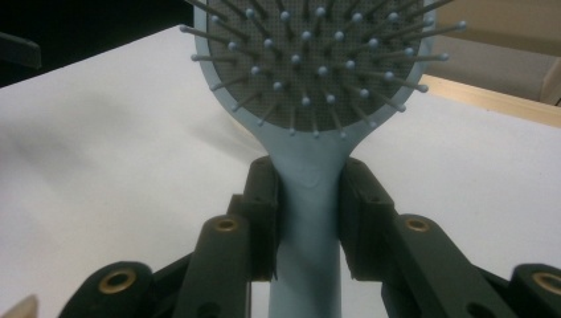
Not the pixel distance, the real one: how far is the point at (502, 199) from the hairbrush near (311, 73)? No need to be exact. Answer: 262 mm
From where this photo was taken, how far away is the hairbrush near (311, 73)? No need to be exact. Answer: 80 mm
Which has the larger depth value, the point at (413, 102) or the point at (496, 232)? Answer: the point at (413, 102)
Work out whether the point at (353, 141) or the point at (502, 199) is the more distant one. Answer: the point at (502, 199)
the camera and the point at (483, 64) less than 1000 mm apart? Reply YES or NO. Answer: NO
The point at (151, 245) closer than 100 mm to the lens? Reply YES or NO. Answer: NO
